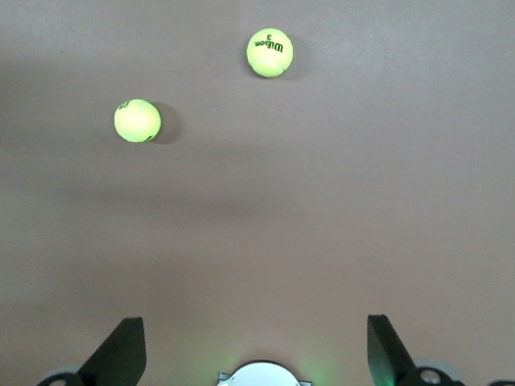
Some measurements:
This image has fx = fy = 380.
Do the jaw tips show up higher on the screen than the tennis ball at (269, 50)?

No

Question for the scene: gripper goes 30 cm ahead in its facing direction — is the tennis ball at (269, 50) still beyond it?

Yes

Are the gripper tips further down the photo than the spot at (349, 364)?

No

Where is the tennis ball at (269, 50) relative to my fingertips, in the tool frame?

Left: 0.2 cm; up: 20.5 cm; forward: 39.8 cm

